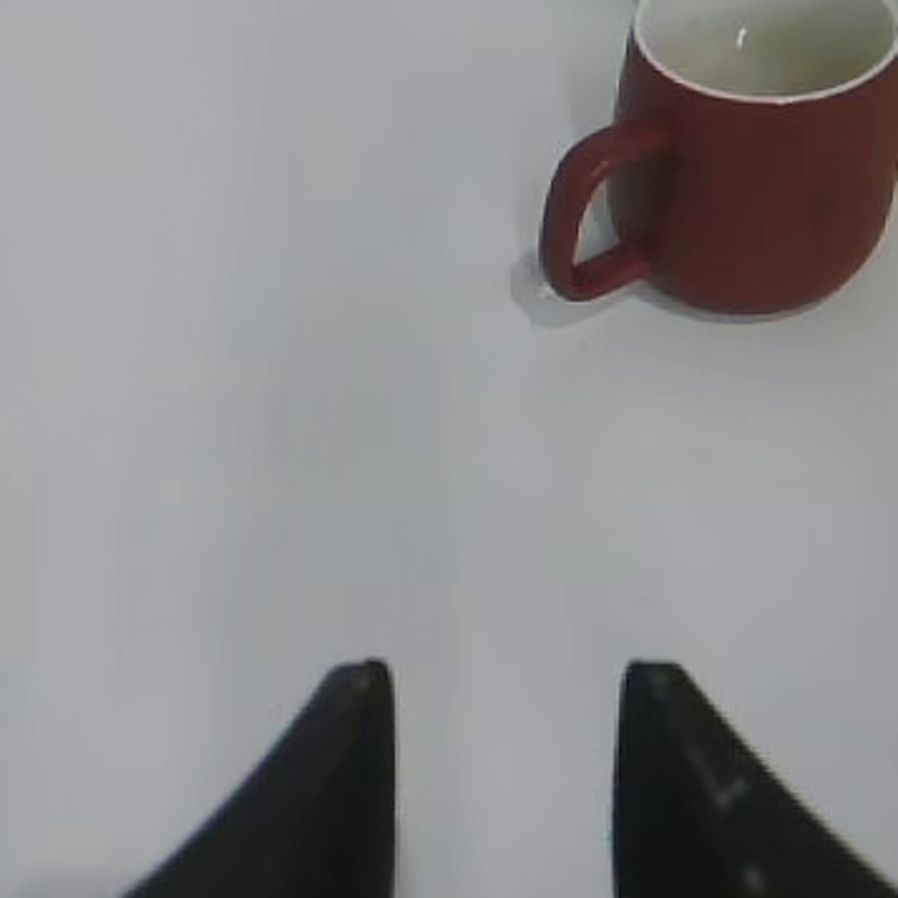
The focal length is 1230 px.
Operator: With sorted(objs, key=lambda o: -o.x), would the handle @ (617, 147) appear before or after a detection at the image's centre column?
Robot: Before.
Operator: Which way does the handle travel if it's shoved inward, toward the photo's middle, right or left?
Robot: Left.
